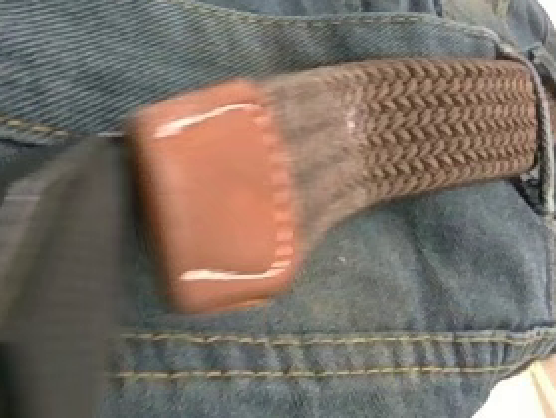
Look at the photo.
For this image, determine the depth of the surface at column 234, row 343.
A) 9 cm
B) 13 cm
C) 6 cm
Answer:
B)
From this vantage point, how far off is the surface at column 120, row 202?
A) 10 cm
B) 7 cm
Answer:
A)
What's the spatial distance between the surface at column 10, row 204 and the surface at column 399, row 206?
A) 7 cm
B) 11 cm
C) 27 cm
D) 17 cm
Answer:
B)
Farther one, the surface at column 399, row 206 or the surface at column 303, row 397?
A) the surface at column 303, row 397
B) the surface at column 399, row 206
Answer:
B)
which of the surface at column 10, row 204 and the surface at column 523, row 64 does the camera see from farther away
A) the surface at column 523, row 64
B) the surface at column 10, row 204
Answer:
A)
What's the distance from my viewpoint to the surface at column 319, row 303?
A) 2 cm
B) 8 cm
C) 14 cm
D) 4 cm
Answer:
C)
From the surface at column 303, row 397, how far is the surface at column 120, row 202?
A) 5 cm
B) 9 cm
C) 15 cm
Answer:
A)
